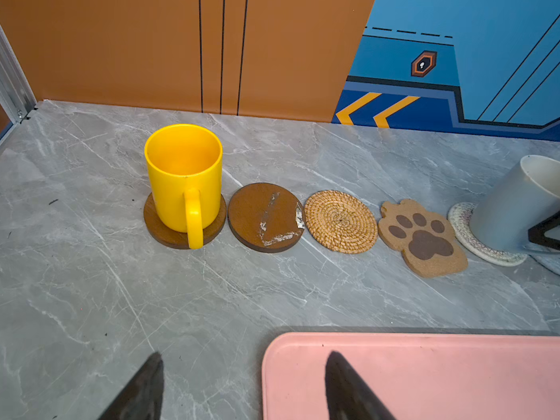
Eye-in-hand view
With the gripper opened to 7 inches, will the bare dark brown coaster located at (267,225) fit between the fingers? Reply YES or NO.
YES
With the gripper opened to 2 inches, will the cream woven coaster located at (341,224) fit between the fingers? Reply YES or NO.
NO
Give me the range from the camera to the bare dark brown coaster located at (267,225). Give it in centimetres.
~35.8 centimetres
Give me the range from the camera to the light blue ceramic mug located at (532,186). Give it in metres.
~0.308 metres
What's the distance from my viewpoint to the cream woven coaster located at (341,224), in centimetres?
~38.0 centimetres
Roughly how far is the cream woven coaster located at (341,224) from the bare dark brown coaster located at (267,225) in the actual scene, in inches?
~4.3 inches
